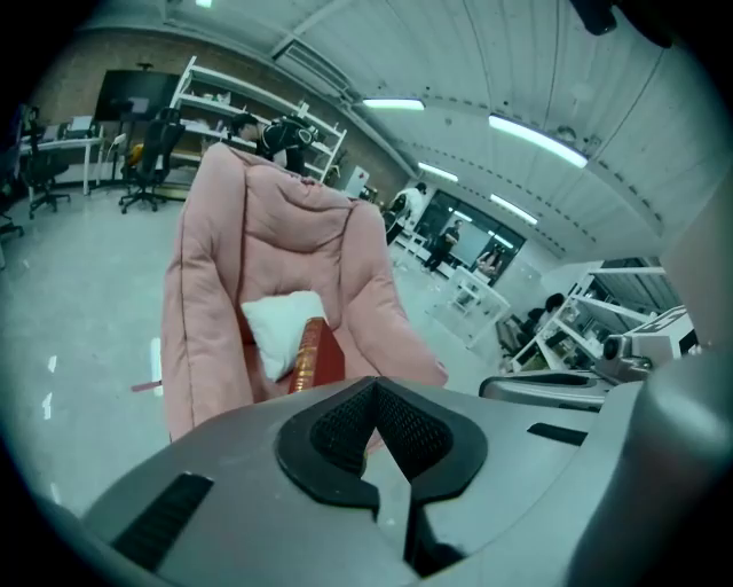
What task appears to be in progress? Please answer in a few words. Reaching toward items on a chair
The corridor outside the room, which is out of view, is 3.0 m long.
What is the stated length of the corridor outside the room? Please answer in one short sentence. The corridor outside the room is 3.0 m long.
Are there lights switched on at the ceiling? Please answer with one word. Yes
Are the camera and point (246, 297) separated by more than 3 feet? nope
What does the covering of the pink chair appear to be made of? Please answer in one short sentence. The covering of the pink chair appears to be made of soft, padded fabric.
